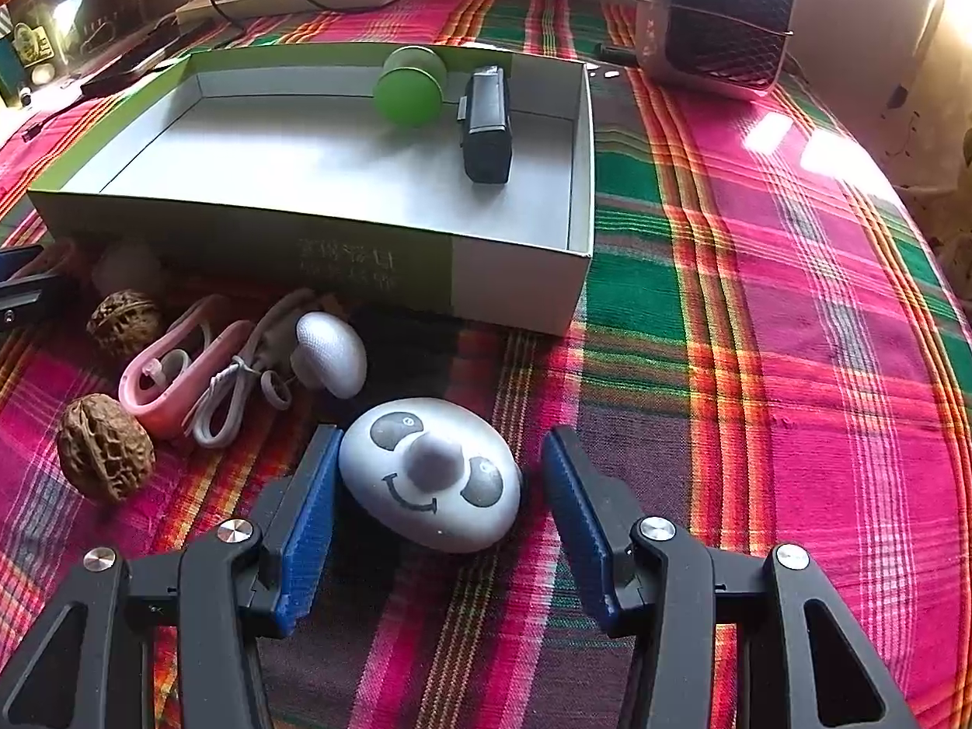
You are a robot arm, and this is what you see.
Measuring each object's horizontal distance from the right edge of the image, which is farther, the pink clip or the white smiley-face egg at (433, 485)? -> The pink clip
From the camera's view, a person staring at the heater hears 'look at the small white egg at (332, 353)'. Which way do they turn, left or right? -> Left
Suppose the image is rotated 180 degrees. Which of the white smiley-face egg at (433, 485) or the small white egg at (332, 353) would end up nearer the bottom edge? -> The small white egg
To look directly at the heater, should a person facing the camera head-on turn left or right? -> Left
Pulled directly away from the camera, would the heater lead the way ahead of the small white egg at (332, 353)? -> Yes
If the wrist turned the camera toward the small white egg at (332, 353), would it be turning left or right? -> Left
